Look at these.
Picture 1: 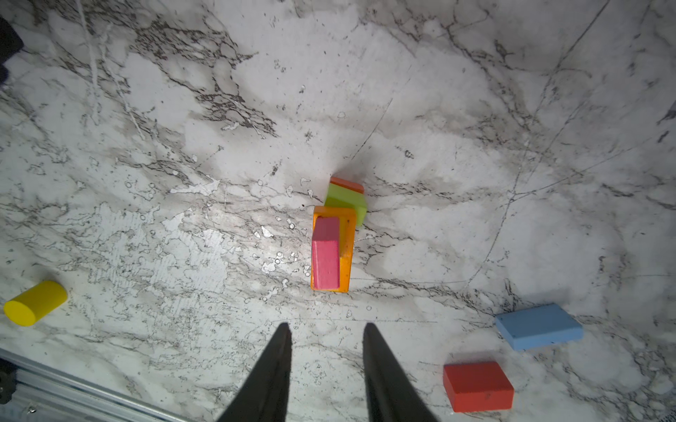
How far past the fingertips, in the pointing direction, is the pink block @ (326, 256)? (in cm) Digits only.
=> 4.2
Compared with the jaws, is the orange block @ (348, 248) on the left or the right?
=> right
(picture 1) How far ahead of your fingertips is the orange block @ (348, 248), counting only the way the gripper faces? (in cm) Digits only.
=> 6.9
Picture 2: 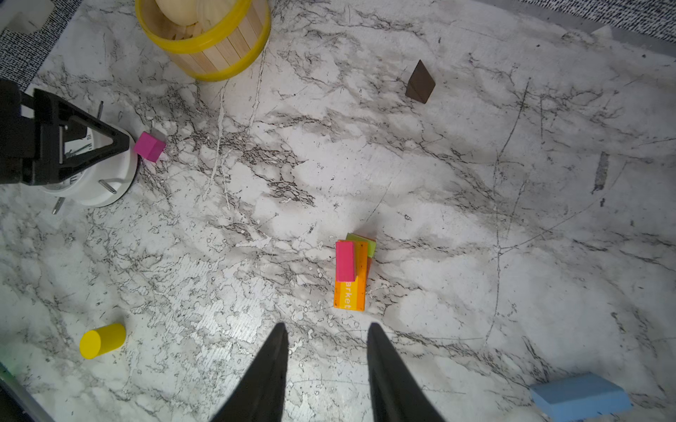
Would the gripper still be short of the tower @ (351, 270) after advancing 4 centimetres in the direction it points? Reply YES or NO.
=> YES
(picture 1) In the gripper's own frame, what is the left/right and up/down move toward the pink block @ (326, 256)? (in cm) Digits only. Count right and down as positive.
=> (+0.0, -0.5)
